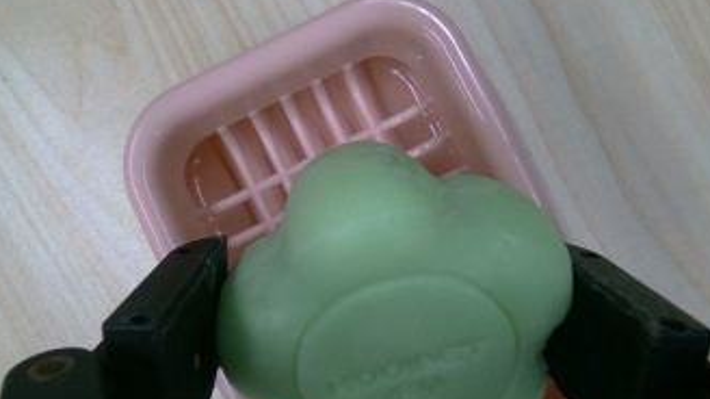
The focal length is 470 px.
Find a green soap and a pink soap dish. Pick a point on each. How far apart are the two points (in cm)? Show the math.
Green soap: at (395, 302), depth ≈ 6.8 cm
Pink soap dish: at (369, 74), depth ≈ 11.3 cm
Offset across the image ≈ 4.8 cm
Depth offset = 11.3 − 6.8 = 4.5 cm
Straight-line distance = √(offset across the image² + depth offset²) = √(4.8² + 4.5²) = 6.6 cm
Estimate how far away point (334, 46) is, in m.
0.11
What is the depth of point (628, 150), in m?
0.14
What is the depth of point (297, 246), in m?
0.07
